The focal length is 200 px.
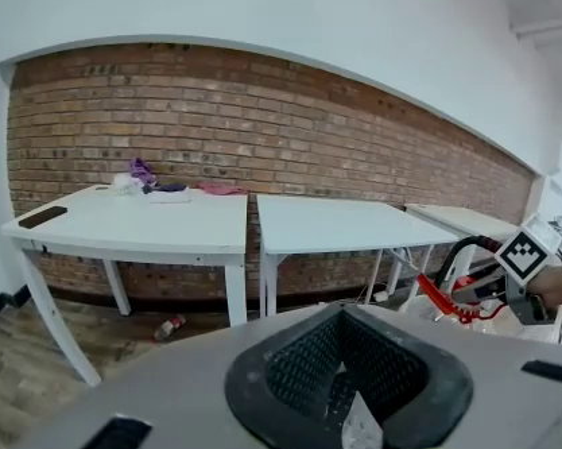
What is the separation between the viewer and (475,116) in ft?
3.005

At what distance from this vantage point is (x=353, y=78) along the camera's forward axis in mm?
841

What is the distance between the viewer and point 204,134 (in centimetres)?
92.3

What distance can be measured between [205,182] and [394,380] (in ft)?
3.479

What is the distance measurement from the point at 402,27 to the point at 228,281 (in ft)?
4.701

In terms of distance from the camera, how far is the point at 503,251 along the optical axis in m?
0.179

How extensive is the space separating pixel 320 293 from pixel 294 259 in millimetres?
344

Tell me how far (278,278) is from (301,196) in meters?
0.527

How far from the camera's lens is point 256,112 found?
91.9 cm

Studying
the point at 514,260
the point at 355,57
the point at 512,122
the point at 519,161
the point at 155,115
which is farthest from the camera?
the point at 519,161

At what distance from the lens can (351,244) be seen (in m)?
0.559

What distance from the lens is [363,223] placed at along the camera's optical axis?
0.755 metres

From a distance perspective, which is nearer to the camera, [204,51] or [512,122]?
[204,51]

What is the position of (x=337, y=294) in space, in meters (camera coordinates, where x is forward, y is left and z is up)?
(1.391, -0.388, -0.512)

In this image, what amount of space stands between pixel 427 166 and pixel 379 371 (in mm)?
1534

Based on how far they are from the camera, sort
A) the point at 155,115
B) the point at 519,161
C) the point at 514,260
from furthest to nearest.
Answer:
the point at 519,161, the point at 155,115, the point at 514,260

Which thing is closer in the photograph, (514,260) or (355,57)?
(514,260)

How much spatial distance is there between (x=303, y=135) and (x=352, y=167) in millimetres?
336

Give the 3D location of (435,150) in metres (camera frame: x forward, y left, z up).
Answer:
(1.115, -1.082, 0.534)

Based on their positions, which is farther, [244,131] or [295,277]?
[295,277]

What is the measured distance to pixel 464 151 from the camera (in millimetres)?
1151

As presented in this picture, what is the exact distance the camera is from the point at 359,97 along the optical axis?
941mm

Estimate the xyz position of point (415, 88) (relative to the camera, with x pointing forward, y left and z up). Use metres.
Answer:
(0.818, -0.708, 0.768)
